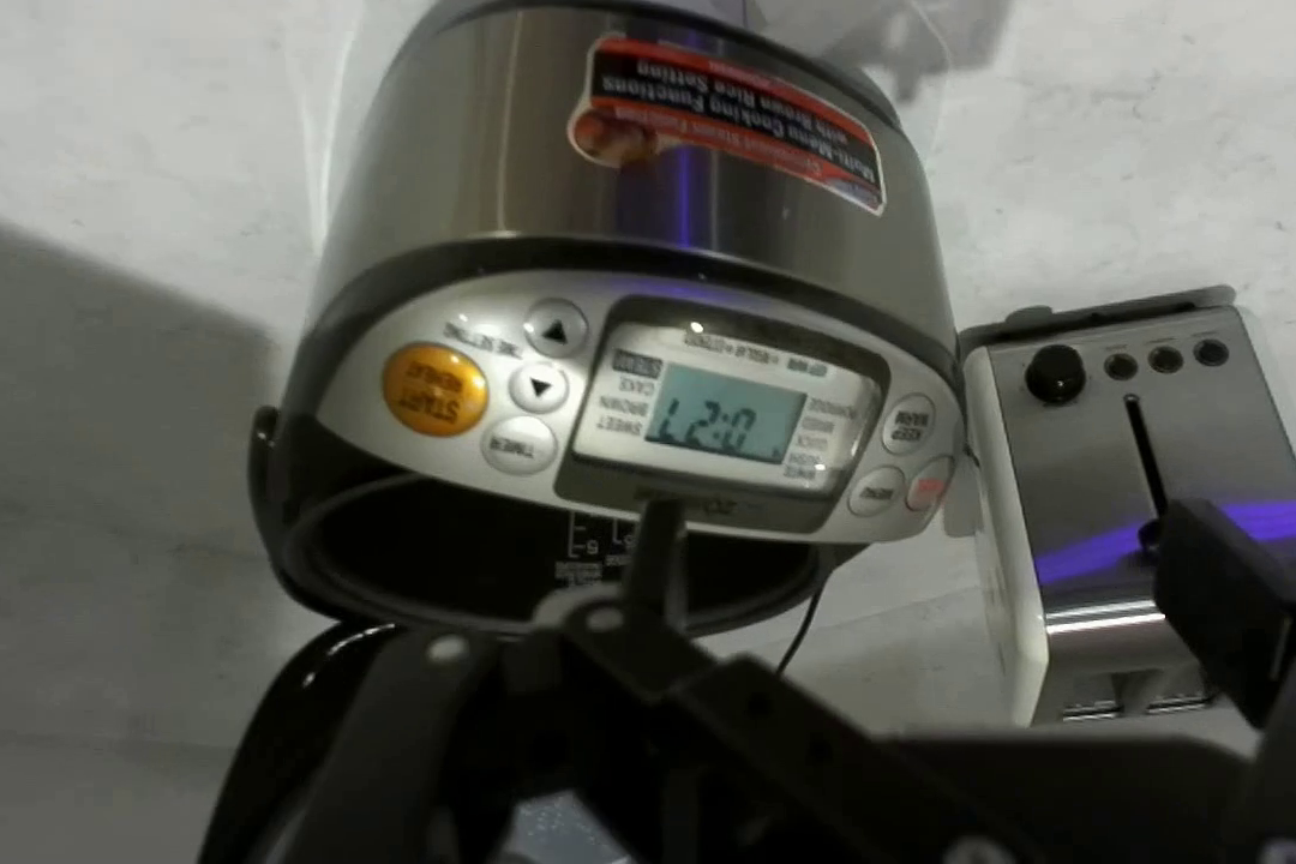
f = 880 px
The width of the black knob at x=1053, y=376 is 2.9 centimetres.
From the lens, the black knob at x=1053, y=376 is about 44.6 centimetres away.
